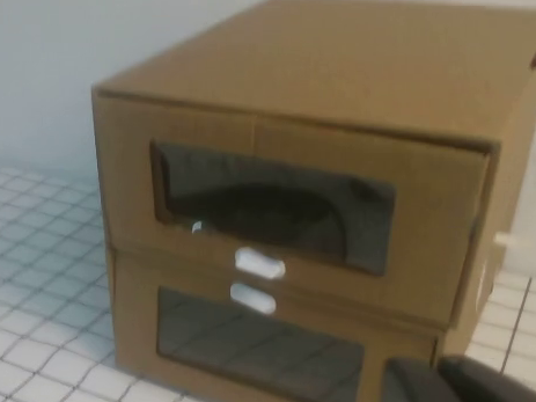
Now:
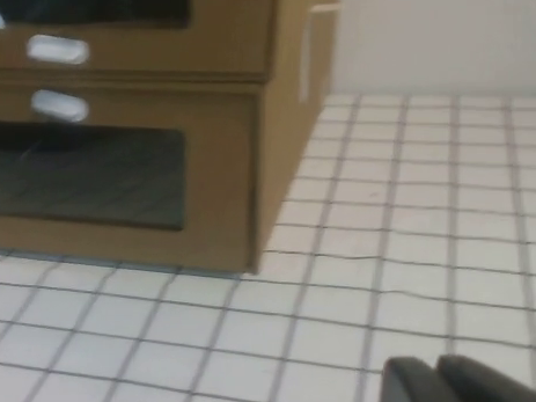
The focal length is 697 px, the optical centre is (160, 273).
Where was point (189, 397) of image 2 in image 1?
out of view
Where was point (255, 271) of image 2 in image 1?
out of view
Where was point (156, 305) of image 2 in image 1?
out of view
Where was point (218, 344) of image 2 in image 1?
out of view
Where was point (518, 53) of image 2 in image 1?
out of view
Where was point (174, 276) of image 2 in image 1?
out of view
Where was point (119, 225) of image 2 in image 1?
[291, 398]
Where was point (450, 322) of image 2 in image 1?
out of view
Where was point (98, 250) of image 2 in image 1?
out of view
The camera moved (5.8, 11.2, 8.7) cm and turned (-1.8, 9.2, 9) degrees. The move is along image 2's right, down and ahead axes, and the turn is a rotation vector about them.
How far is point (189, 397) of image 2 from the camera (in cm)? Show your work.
Same point in image 1: out of view, so can't triangulate
Depth ≈ 41.9 cm
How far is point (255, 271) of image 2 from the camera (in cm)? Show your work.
Same point in image 1: out of view, so can't triangulate
Depth ≈ 51.2 cm
